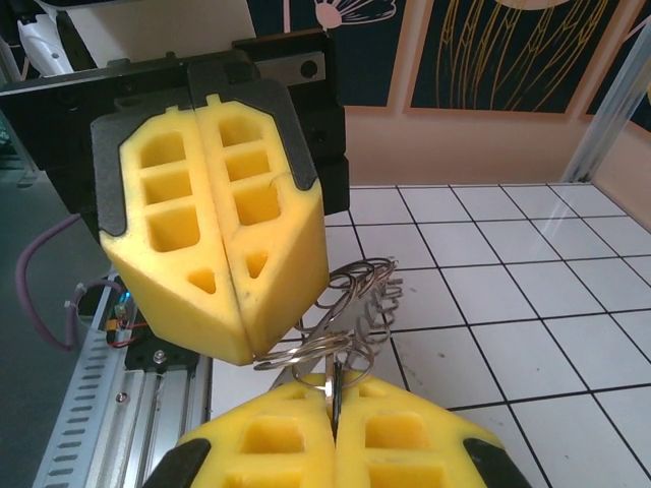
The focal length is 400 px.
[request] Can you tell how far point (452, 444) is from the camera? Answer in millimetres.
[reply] 61 millimetres
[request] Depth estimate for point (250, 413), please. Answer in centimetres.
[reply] 7.2 centimetres
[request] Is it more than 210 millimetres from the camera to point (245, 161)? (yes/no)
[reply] No
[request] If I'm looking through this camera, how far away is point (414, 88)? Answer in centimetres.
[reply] 67.7 centimetres
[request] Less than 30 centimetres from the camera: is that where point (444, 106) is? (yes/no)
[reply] No
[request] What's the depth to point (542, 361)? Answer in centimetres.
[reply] 45.4 centimetres
